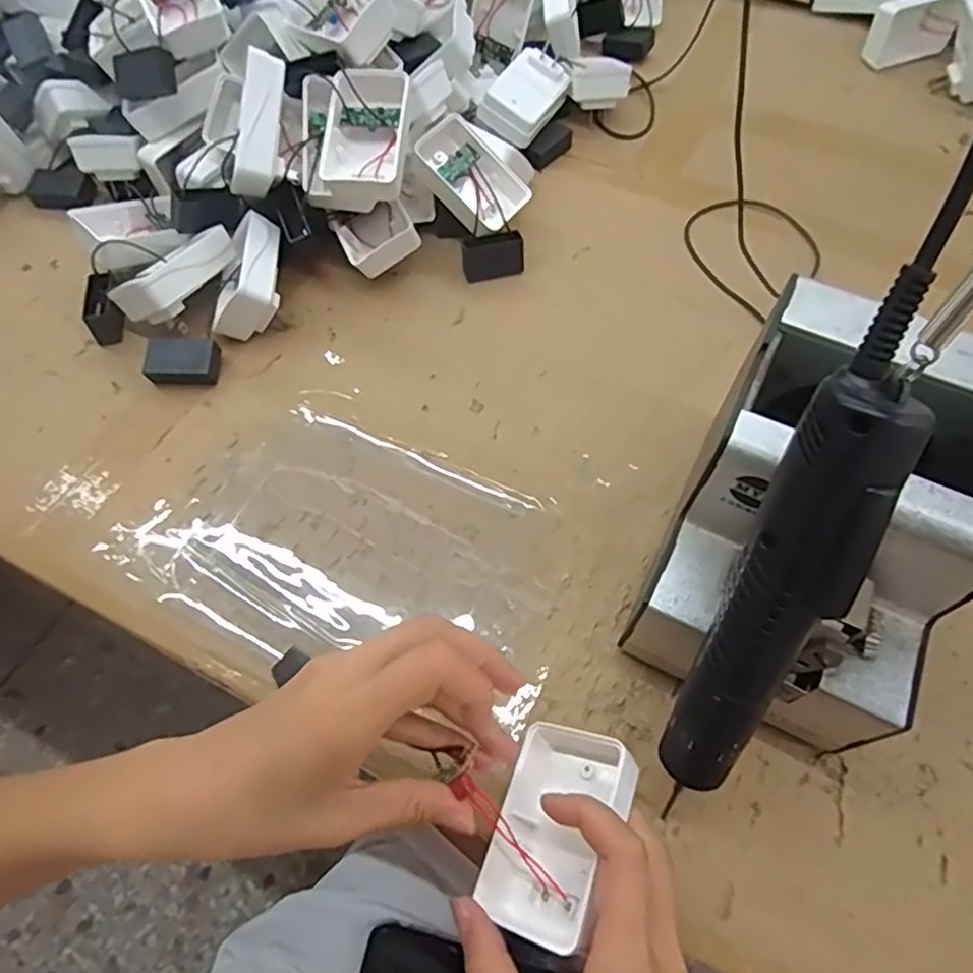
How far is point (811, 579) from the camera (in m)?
0.25
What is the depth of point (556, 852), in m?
0.30
